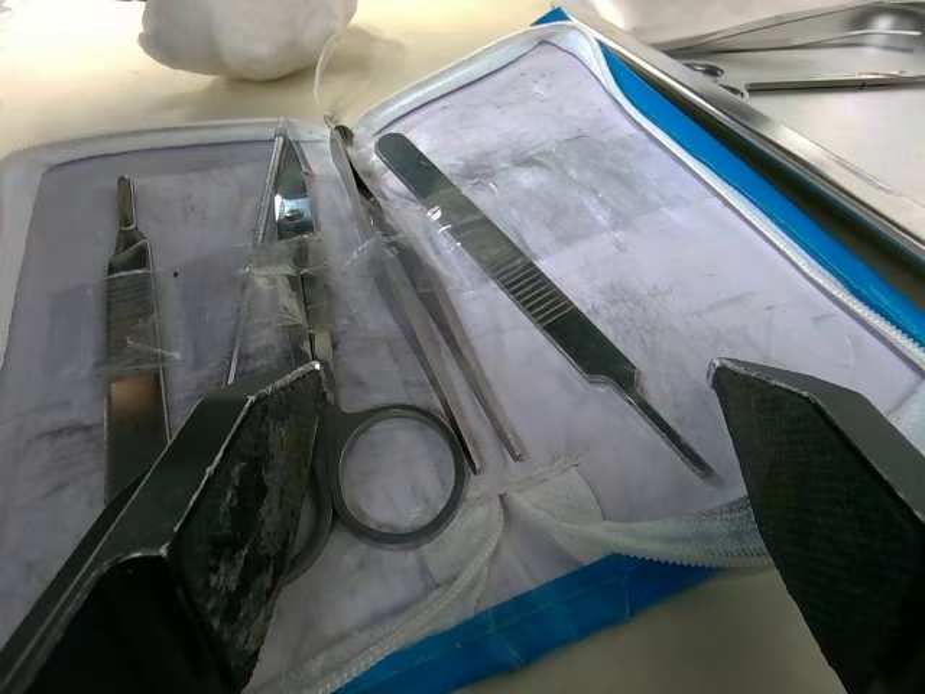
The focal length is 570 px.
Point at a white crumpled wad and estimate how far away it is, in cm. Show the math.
Pixel: (247, 31)
Edge pixels: (139, 40), (327, 40)
Apparent span = 327 - 139 = 188 px
Real span ≈ 7.2 cm
Distance from the camera = focal length * real span / apparent span = 570 * 7.2 / 188 = 21.8 cm
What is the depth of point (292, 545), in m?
0.084
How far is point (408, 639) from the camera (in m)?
0.080
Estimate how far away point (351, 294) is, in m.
0.123
